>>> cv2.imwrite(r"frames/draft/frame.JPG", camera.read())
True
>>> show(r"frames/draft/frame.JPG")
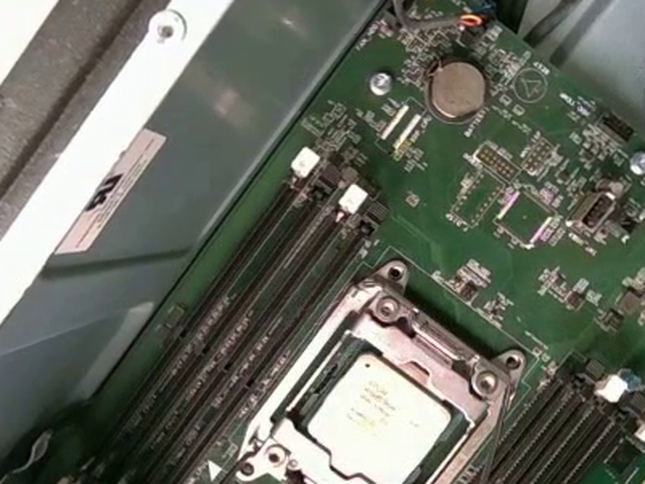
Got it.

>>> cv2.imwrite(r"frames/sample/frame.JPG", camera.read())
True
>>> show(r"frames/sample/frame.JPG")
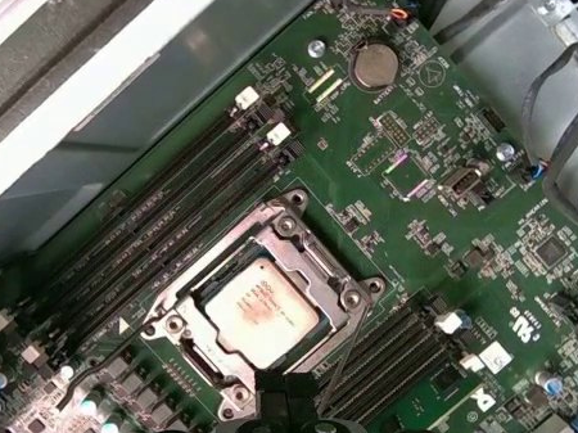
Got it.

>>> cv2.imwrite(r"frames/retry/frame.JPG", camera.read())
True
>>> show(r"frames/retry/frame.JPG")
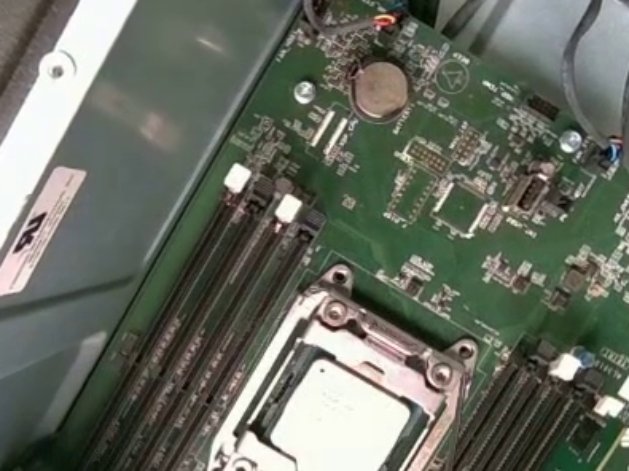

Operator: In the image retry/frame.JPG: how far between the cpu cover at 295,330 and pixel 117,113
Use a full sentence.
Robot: In the real scene, the cpu cover at 295,330 and pixel 117,113 are separated by 12.3 cm, point to point.
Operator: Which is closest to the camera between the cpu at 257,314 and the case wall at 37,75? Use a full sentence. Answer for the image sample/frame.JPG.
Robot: From the camera's viewpoint, the closer of the cpu at 257,314 and the case wall at 37,75 is the case wall.
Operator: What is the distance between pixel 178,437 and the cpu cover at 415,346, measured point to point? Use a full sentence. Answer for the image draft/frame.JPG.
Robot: Going straight from pixel 178,437 to the cpu cover at 415,346 covers 9.7 cm.
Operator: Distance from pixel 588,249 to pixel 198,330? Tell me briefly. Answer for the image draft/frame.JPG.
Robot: Straight-line distance, pixel 198,330 to pixel 588,249: 15.0 cm.
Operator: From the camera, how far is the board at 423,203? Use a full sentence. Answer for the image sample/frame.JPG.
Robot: The board at 423,203 sits 24.6 cm from the camera.
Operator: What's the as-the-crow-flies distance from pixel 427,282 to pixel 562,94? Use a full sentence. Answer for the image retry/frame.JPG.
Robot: The distance from pixel 427,282 to pixel 562,94 is 9.4 cm.
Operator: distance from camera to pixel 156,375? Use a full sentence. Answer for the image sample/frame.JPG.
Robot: From the look of it, pixel 156,375 is 24.5 cm from the camera.
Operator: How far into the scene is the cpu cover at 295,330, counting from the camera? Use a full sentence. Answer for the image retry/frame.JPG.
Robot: The cpu cover at 295,330 sits 23.8 cm from the camera.
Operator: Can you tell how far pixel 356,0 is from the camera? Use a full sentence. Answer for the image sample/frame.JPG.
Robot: Along the camera's viewing axis, pixel 356,0 is 23.1 cm out.
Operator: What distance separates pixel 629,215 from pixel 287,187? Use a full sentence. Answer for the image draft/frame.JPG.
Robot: The estimated distance from pixel 287,187 to pixel 629,215 is 12.8 cm.
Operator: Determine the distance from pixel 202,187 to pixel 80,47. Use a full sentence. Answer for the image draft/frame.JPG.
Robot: The estimated distance from pixel 80,47 to pixel 202,187 is 10.4 cm.
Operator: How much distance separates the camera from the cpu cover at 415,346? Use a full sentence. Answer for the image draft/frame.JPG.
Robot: Measured from the camera, the cpu cover at 415,346 is 23.2 cm away.
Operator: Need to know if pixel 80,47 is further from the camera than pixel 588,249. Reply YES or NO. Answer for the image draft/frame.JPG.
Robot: NO
